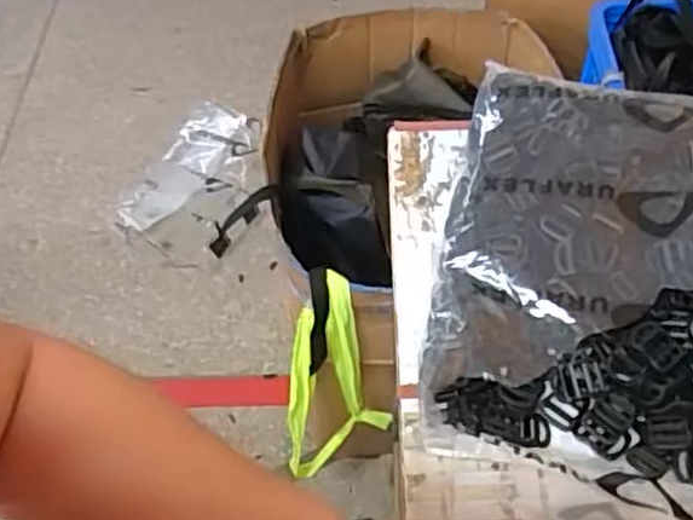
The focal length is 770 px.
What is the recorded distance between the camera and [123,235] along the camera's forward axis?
4.967 feet

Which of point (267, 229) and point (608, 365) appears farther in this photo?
point (267, 229)

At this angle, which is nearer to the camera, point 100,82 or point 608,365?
point 608,365

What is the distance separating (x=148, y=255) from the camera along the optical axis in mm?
1507

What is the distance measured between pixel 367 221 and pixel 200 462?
2.482ft

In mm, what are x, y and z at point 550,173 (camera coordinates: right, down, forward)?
(156, -66, 585)

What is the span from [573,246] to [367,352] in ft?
1.530

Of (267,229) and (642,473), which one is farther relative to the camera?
(267,229)

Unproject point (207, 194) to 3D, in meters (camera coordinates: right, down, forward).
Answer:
(-0.272, -0.129, 1.550)

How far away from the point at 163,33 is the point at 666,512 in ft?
5.526

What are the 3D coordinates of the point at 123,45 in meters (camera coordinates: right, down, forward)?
(-0.519, -0.502, 1.869)

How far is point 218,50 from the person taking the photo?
1.812 metres

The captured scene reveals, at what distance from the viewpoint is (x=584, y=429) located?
509 mm

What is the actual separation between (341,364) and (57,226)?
823 mm

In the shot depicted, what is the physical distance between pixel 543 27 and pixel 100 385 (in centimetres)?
106.4

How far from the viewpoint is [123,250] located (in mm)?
1516

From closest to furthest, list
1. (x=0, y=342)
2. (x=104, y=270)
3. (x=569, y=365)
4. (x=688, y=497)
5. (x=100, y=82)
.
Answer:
1. (x=0, y=342)
2. (x=688, y=497)
3. (x=569, y=365)
4. (x=104, y=270)
5. (x=100, y=82)

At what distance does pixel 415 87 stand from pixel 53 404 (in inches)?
35.87

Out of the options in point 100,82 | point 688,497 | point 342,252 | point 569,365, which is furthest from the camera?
point 100,82

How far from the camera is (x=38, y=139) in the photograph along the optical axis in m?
1.702

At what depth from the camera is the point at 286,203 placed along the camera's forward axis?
1.128 m

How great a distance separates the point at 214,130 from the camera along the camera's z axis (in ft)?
5.274

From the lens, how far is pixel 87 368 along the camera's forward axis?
39.0 cm
